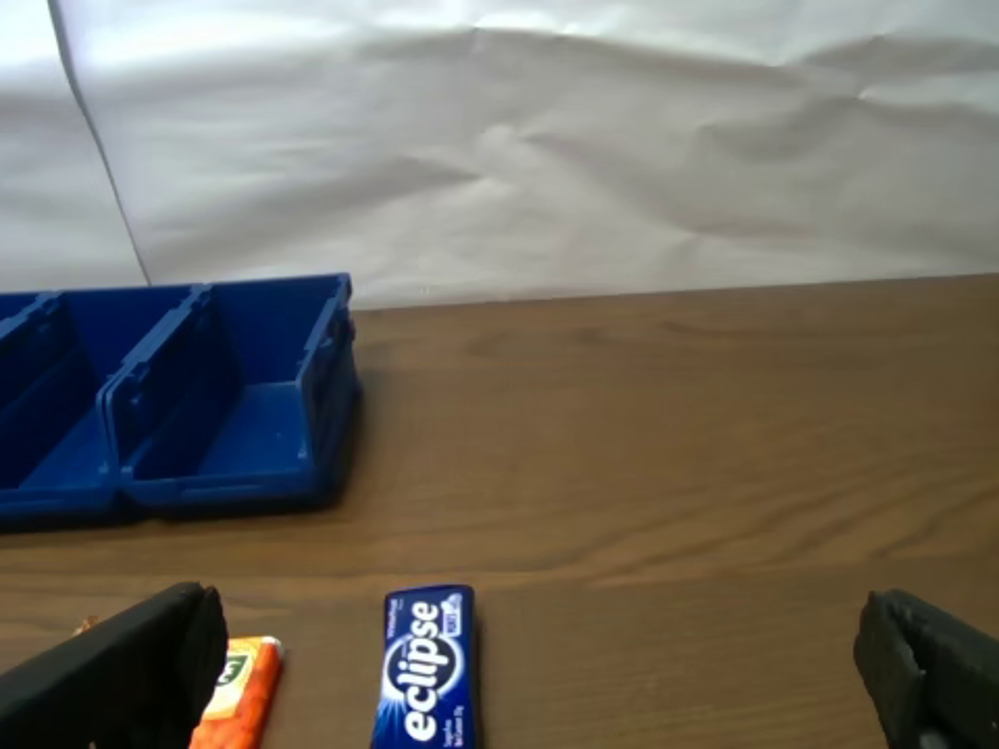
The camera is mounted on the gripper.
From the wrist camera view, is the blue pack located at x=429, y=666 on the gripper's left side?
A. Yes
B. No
A
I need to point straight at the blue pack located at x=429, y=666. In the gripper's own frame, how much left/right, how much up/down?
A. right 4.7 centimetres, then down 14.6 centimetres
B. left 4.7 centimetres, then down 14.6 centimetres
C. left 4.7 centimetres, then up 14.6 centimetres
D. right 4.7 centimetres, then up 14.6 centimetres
B
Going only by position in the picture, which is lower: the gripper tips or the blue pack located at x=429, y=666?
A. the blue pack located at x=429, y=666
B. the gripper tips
A
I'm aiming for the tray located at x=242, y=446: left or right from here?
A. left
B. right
A
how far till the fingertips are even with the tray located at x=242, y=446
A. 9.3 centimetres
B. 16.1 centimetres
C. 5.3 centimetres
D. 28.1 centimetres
D
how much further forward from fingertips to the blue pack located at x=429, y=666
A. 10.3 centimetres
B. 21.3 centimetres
A
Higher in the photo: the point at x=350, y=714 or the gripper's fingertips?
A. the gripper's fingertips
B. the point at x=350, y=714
A
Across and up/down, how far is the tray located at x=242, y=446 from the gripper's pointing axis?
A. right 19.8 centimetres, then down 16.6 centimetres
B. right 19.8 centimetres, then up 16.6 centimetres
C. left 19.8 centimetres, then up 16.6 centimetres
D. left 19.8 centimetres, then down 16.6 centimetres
D
